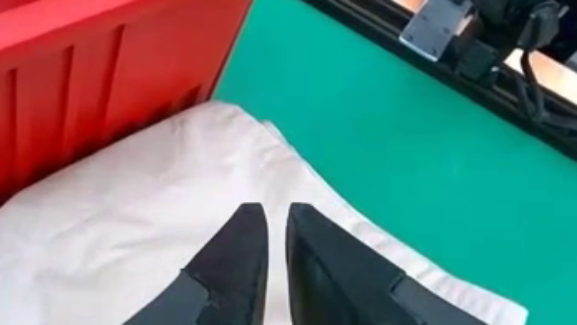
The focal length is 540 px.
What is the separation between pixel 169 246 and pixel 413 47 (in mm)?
424

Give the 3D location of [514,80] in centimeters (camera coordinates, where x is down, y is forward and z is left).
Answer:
(-9.5, 65.1, -25.5)

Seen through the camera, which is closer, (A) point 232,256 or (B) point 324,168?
(A) point 232,256

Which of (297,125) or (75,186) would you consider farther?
(297,125)

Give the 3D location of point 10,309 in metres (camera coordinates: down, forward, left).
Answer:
(0.072, 0.249, 0.136)

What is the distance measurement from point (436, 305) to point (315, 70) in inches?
20.32

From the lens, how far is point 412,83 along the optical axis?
614 mm

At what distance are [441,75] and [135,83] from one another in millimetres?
412

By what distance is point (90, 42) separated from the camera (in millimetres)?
253

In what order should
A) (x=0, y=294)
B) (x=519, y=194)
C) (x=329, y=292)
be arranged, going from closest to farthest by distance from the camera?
(x=329, y=292) < (x=0, y=294) < (x=519, y=194)

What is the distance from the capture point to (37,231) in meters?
0.269

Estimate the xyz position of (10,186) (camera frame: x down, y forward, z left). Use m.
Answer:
(0.015, 0.303, 0.167)

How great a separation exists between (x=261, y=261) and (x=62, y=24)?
0.167 meters

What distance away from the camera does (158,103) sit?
1.208 ft

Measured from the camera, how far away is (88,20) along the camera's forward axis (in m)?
0.217

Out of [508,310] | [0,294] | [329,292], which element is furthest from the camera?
[508,310]

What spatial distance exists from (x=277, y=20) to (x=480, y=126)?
0.810 feet

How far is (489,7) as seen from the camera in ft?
1.836

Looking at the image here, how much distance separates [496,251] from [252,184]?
257 mm

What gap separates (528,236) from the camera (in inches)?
21.03

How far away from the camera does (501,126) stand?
0.622 m

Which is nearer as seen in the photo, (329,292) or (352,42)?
(329,292)

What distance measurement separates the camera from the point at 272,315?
321 millimetres
